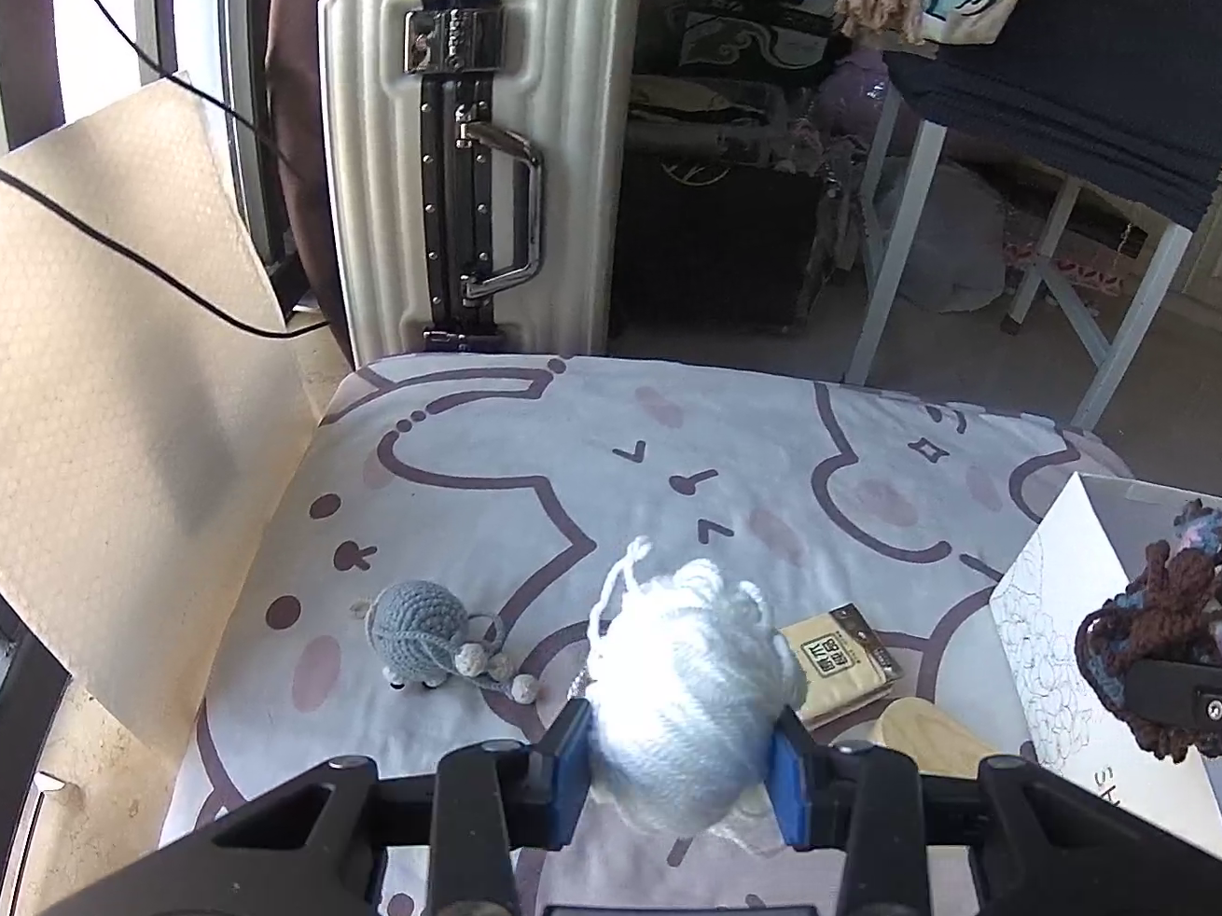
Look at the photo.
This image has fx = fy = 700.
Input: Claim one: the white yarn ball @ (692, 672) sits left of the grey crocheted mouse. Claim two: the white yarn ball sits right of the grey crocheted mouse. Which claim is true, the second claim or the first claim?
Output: the second claim
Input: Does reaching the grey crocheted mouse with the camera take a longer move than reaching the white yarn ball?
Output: yes
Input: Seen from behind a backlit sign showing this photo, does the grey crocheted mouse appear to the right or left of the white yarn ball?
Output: right
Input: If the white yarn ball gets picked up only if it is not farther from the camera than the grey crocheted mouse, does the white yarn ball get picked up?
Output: yes
